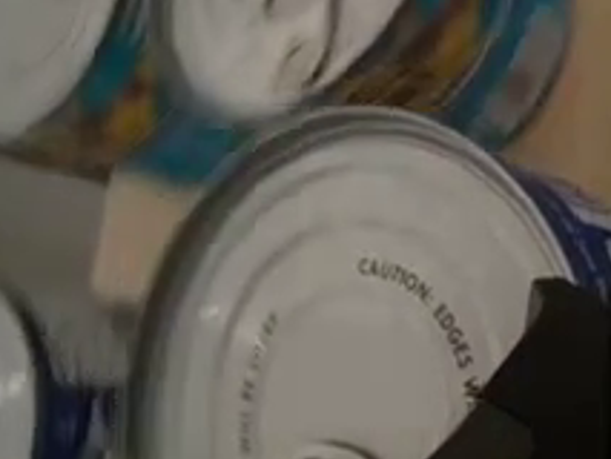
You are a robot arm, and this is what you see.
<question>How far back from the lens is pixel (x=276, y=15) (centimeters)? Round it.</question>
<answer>21</answer>
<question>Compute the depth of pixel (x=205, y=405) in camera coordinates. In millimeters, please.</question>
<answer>146</answer>
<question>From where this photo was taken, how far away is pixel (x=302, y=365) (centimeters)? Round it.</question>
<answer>13</answer>
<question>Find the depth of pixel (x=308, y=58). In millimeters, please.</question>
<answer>199</answer>
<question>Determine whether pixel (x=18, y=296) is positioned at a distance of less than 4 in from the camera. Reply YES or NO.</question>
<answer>NO</answer>
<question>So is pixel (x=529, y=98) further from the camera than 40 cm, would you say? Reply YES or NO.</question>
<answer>NO</answer>
